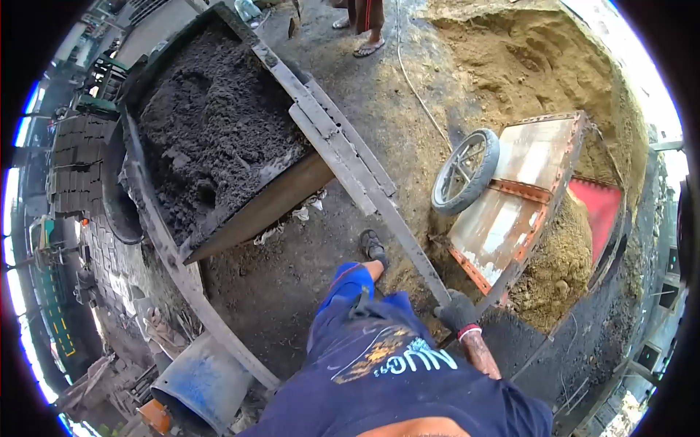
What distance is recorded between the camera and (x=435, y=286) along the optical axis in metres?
0.491

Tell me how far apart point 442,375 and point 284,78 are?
61.7cm

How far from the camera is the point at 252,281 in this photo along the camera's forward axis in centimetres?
135.2

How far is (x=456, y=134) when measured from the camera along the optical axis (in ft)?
4.177

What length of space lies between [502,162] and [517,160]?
11.2cm

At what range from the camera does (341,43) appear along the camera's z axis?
3.886ft

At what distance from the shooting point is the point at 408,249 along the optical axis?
0.482m

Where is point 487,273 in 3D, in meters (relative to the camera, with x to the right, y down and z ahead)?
(0.473, 0.142, 0.664)

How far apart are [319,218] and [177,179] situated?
2.926 ft

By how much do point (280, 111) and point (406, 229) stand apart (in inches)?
16.39

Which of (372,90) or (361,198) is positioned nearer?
(361,198)

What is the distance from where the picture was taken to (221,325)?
1.628 feet

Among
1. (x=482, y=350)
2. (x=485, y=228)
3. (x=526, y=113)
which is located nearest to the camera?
(x=482, y=350)

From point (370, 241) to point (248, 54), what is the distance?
1.075m

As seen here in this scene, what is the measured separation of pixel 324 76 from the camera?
1.238m

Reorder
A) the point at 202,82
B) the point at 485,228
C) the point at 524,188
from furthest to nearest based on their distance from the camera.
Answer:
the point at 485,228 → the point at 524,188 → the point at 202,82

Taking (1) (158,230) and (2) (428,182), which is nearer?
(1) (158,230)

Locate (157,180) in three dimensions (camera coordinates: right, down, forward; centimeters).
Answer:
(-63.3, -16.9, 51.8)

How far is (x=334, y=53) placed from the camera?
1208 millimetres

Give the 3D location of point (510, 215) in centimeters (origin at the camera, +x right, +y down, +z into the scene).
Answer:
(57.7, -6.0, 65.9)

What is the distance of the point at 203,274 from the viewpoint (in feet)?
4.472

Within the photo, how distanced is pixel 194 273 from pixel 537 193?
1.979 metres

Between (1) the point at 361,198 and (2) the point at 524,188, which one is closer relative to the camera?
(1) the point at 361,198
